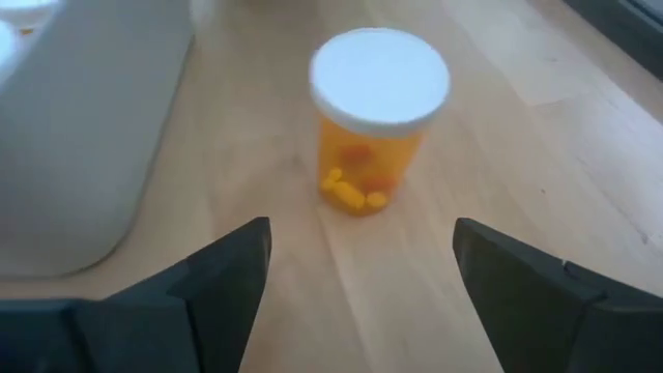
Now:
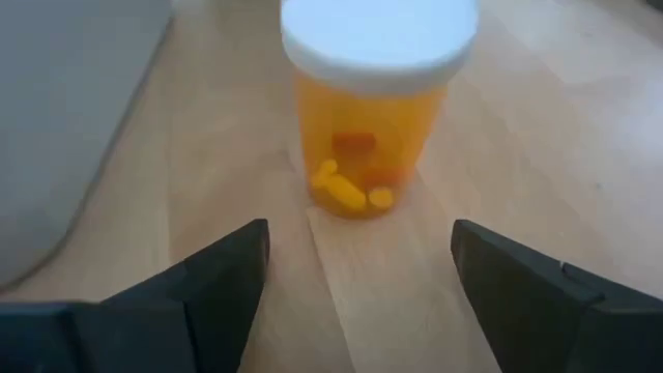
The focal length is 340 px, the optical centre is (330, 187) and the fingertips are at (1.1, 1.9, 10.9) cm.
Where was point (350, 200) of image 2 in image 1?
[352, 201]
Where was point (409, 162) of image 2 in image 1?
[399, 174]
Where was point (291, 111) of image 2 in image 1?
[307, 129]
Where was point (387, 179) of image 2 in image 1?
[382, 186]
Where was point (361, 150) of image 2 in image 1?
[361, 161]
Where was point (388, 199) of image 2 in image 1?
[382, 200]
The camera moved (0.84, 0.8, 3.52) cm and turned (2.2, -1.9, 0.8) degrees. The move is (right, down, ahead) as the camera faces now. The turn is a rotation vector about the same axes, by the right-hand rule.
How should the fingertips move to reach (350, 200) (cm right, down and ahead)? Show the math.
Match in image 1: (352, 201)
Lens distortion: small
With the camera's turn undone = (352, 201) rotated by (-2.2, 1.9, -0.8) degrees = (364, 214)
Disparity in x = 364 - 350 = 14 px
Pixels from centre = 364 - 330 = 34 px
Depth = (focal length · move right - pixels from centre · move ahead) / disparity = (340 · 0.84 - 34 · 3.52) / 14 = (285.6 - 119.68) / 14 = 165.92 / 14 = 11.9 cm
Right of the camera = (x - centre x) · depth / focal length = (350 - 330) · 11.9 / 340 = 0.7 cm
Down from the camera = (y - centre y) · depth / focal length = (200 - 187) · 11.9 / 340 = 0.5 cm
Offset = (right, down, depth) - fingertips = (0.7, 0.5, 11.9) - (1.1, 1.9, 10.9) = (-0.4, -1.4, 1.0) cm
If I closed now, would that point be between the fingertips? maybe
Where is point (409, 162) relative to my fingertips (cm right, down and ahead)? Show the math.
Match in image 1: (399, 174)
Lens distortion: small
With the camera's turn undone = (399, 174) rotated by (-2.2, 1.9, -0.8) degrees = (411, 186)
Disparity in y = 186 - 162 = 24 px
Pixels from centre = 186 - 187 = -1 px
Depth = (focal length · move down - pixels from centre · move ahead) / disparity = (340 · 0.8 - (-1) · 3.52) / 24 = (272 - (-3.52)) / 24 = 275.52 / 24 = 11.5 cm
Right of the camera = (x - centre x) · depth / focal length = (409 - 330) · 11.5 / 340 = 2.7 cm
Down from the camera = (y - centre y) · depth / focal length = (162 - 187) · 11.5 / 340 = -0.8 cm
Offset = (right, down, depth) - fingertips = (2.7, -0.8, 11.5) - (1.1, 1.9, 10.9) = (1.6, -2.7, 0.6) cm
If I closed now, would that point be between the fingertips? no
